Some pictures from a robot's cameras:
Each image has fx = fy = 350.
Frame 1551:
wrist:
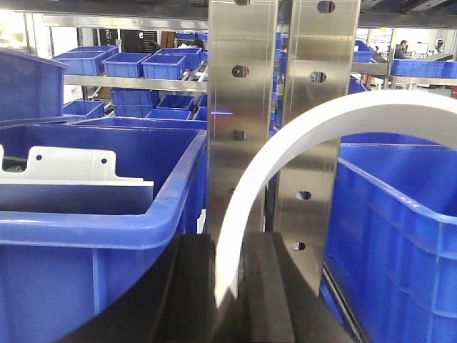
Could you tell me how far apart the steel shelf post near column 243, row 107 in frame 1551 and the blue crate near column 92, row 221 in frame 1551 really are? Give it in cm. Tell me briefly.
About 13.0 centimetres, straight-line.
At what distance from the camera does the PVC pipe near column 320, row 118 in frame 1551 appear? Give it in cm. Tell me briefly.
That's 12.7 centimetres.
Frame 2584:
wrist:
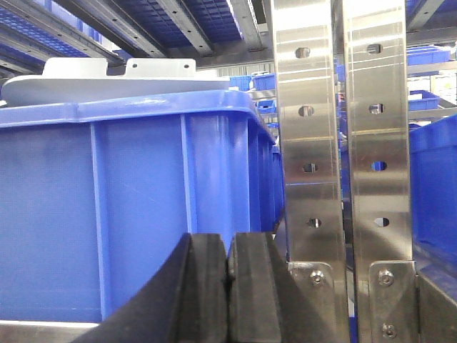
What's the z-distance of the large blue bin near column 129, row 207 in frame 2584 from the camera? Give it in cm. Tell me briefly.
Around 26.6 centimetres.
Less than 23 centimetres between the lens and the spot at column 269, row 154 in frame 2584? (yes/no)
No.
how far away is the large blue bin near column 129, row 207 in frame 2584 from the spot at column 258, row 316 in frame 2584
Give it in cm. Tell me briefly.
Just about 20.9 centimetres.
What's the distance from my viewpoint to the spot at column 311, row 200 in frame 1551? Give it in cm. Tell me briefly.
29.7 centimetres from the camera.
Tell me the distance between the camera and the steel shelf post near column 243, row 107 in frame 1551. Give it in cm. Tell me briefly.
It's 26.3 centimetres away.
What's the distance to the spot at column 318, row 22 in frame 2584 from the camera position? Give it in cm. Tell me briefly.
Looks like 28.4 centimetres.
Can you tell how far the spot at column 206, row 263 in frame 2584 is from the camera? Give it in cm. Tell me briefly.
Roughly 9.4 centimetres from the viewpoint.
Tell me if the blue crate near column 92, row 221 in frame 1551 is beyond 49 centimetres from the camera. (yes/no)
No.
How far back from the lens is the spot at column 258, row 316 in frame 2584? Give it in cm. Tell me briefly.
The depth is 7.1 centimetres.
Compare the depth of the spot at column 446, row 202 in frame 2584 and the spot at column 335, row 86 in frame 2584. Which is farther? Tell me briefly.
Looks like the spot at column 446, row 202 in frame 2584.
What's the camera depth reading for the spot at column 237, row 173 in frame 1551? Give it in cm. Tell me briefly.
Close to 27.3 centimetres.
